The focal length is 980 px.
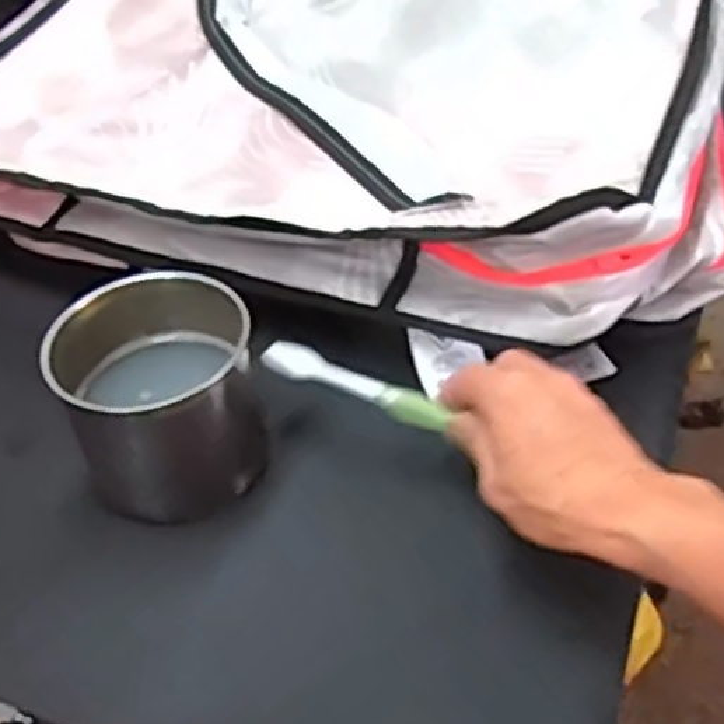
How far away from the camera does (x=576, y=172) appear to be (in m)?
0.59

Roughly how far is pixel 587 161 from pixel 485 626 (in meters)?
0.28

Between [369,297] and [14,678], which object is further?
[369,297]

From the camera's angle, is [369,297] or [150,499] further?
[369,297]

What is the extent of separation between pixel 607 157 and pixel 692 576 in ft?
0.97

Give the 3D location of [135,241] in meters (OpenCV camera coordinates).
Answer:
(-0.148, -0.079, 0.641)

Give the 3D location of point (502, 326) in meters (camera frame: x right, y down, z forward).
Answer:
(0.079, -0.020, 0.549)

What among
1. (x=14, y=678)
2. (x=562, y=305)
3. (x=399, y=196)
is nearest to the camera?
(x=14, y=678)

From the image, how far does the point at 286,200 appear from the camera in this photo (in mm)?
612

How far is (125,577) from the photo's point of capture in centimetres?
53.9

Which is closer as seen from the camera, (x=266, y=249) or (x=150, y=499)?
(x=150, y=499)

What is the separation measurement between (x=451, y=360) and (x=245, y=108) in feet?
0.85

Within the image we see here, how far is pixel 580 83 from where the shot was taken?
0.64 metres

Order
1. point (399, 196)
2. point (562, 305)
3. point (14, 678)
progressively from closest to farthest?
point (14, 678)
point (562, 305)
point (399, 196)

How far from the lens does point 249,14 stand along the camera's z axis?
0.77 meters

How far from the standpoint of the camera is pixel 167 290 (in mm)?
512

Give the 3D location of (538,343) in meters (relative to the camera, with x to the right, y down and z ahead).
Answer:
(0.099, -0.010, 0.549)

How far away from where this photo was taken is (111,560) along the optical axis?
0.55m

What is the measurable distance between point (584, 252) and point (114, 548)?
30.5cm

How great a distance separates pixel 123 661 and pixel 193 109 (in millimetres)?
387

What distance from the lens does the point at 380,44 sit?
28.71 inches

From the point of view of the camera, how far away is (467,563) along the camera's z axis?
541 millimetres

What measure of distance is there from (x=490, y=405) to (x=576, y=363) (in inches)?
5.86
